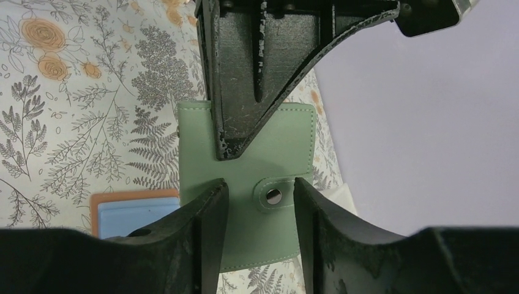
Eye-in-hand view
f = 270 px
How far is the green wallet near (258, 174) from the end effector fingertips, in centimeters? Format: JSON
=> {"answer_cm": 0.5}
